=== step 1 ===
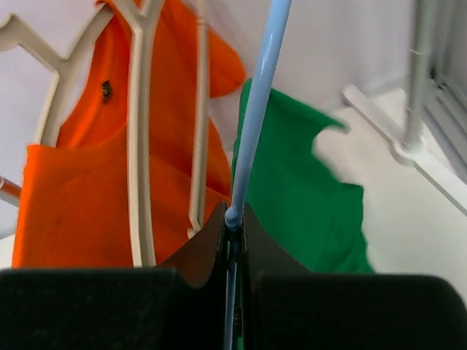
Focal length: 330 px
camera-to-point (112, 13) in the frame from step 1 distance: 13.0 inches
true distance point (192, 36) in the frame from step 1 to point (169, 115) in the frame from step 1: 5.0 inches
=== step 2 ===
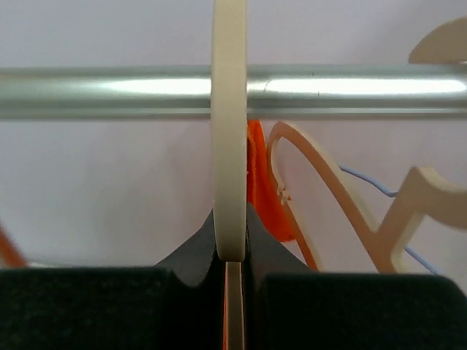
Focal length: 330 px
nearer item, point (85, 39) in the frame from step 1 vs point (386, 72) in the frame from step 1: point (85, 39) in the frame from step 1
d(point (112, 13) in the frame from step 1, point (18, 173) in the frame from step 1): 21.0 inches
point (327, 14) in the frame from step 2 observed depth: 12.3 inches
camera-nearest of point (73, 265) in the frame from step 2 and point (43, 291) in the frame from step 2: point (43, 291) in the frame from step 2
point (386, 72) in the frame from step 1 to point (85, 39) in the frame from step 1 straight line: 22.6 inches
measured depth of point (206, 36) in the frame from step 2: 13.7 inches
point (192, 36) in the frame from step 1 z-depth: 17.8 inches
